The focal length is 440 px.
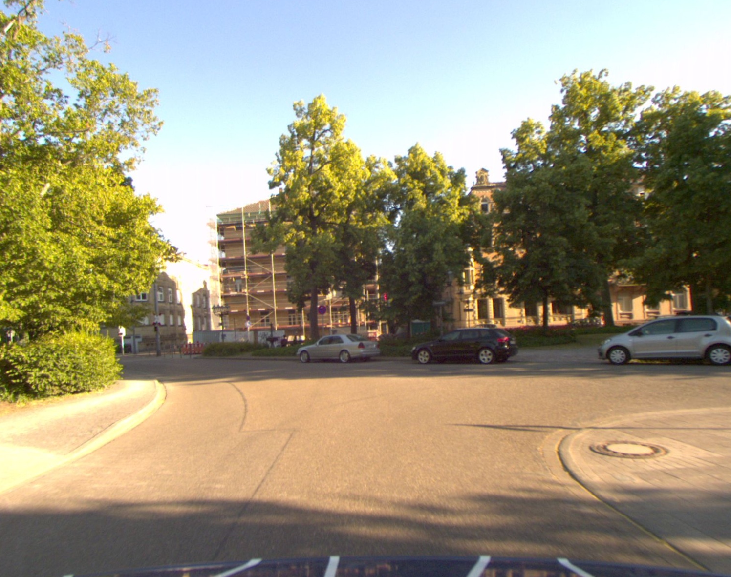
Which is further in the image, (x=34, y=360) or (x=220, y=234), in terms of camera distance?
(x=220, y=234)

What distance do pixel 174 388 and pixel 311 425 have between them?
30.0 feet

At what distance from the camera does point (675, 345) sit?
13.6m

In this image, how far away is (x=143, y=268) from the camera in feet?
40.3

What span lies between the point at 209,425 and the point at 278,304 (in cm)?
4338

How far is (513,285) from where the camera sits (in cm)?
2526

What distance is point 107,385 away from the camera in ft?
42.3

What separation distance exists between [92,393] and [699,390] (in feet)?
48.4

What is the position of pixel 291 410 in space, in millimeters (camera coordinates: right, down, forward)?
(-1604, 2597, 9145)

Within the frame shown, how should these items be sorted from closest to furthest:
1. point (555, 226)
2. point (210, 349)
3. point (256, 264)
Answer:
point (555, 226)
point (210, 349)
point (256, 264)

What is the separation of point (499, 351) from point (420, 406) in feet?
27.2

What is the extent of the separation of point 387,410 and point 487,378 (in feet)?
17.0

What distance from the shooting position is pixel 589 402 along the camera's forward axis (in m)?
9.20

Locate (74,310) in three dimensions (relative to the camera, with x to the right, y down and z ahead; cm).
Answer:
(-852, 64, 1238)

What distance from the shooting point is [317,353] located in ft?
72.1

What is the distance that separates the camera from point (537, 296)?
2345 cm

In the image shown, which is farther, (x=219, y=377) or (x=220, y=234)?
(x=220, y=234)

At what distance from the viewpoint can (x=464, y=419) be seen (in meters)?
7.92

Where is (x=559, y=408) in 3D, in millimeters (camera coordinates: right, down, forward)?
(3724, 2356, 8703)

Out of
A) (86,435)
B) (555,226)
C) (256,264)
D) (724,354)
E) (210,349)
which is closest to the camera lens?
(86,435)

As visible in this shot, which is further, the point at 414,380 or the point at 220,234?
the point at 220,234

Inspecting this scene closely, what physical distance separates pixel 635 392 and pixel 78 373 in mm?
13563

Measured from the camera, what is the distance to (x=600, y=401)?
9.25 metres
